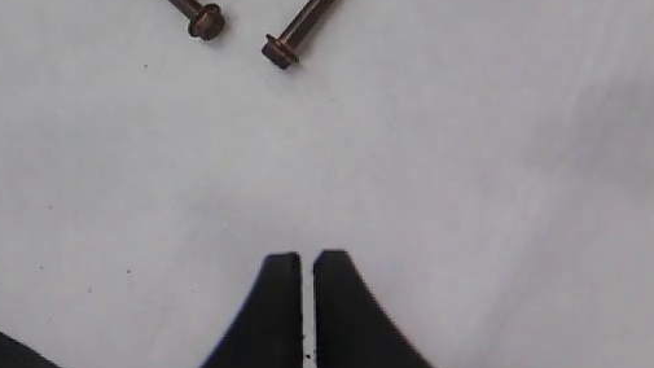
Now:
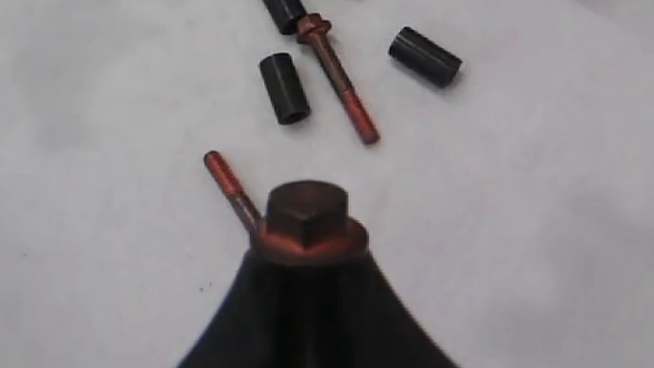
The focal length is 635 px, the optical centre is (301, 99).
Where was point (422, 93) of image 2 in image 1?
out of view
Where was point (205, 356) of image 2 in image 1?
on the gripper
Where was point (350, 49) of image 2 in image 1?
out of view
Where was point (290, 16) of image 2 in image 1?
out of view
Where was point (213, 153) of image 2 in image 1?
out of view
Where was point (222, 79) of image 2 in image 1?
out of view
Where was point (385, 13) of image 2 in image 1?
out of view
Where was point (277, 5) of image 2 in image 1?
out of view
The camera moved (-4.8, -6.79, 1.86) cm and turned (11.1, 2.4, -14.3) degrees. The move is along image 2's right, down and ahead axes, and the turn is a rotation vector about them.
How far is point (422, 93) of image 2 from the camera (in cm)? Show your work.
Match in image 1: out of view, so can't triangulate
Depth by eye ≈ 32.7 cm
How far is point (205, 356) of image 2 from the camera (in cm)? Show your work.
Match in image 1: it moves with the camera, so can't triangulate
Depth by eye ≈ 8.2 cm
